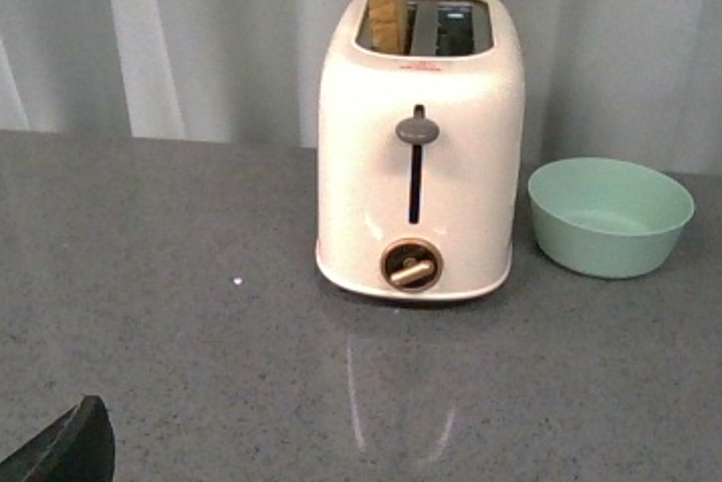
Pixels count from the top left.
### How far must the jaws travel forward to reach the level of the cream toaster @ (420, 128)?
34.9 cm ahead.

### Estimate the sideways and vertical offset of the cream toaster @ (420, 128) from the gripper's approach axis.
It's 2.9 cm right and 9.1 cm down in the gripper's frame.

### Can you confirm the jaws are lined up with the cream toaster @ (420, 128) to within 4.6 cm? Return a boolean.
False

